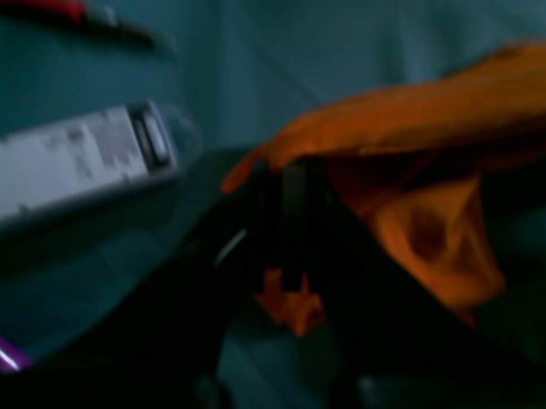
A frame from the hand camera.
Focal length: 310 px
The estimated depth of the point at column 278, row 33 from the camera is 217 mm.
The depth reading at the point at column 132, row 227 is 182 mm.
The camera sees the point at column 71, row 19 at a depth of 199 mm.
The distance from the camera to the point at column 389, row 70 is 219 mm.
